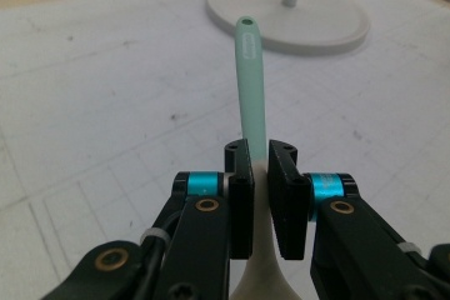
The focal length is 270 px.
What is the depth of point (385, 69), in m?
0.288
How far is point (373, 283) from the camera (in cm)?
4.8
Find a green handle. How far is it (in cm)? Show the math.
Location: (249, 69)
Edge pixels: (239, 89), (262, 87)
Apparent span = sqrt((262 - 239)^2 + (89 - 87)^2) = 23 px
Real span ≈ 1.2 cm
Distance from the camera = focal length * real span / apparent span = 270 * 1.2 / 23 = 14.1 cm
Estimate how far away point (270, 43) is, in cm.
28.5
